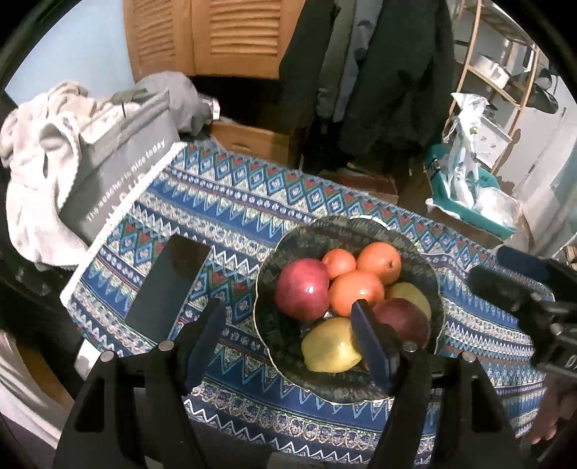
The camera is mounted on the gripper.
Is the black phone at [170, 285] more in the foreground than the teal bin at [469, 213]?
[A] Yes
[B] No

[A]

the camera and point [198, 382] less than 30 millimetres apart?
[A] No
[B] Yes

[A]

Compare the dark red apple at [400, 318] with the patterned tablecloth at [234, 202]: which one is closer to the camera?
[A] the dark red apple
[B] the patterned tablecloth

[A]

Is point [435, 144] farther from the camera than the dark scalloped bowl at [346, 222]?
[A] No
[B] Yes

[B]

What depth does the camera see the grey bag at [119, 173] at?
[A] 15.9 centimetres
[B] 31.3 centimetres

[B]

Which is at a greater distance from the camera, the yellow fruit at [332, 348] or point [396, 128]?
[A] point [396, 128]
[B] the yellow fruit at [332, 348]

[A]

